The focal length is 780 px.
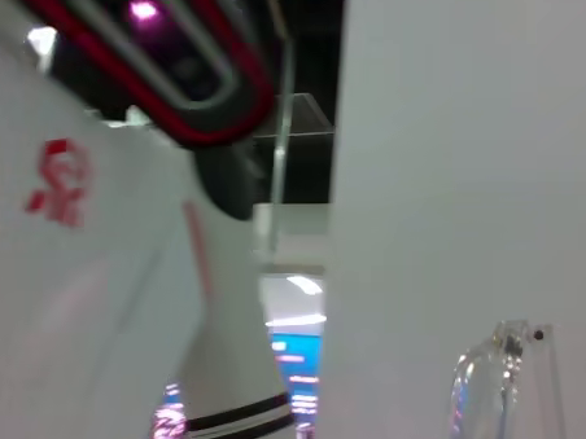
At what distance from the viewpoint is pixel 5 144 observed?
0.760ft

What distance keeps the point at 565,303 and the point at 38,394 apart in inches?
23.42

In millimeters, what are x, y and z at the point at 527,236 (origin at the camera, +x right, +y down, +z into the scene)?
(229, 17, 774)

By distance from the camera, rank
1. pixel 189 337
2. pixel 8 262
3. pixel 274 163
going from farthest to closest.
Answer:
1. pixel 274 163
2. pixel 189 337
3. pixel 8 262

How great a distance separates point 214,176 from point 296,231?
4.121 meters

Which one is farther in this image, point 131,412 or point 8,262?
point 131,412

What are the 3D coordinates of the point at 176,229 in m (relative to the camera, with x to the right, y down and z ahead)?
(-0.054, 0.005, 0.363)

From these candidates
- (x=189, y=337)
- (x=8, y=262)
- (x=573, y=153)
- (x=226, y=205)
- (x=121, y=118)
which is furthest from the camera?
(x=573, y=153)

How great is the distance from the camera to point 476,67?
83.9cm

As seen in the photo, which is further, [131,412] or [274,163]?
[274,163]

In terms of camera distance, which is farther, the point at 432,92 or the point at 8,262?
the point at 432,92

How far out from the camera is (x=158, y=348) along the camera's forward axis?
1.137 feet

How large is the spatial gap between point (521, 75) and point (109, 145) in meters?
0.625

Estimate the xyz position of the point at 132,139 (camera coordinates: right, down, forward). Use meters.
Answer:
(-0.062, -0.031, 0.305)

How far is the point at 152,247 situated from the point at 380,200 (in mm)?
527

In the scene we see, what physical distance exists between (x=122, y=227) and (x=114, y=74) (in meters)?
0.067

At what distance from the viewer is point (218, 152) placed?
466 mm

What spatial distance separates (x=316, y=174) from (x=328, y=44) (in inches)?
32.07

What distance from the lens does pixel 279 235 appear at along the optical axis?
462.4 cm

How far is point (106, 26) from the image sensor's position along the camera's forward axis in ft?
0.796

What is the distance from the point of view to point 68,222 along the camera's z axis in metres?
0.262

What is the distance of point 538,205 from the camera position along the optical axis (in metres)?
0.778

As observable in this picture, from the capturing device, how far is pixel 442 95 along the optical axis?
844 millimetres
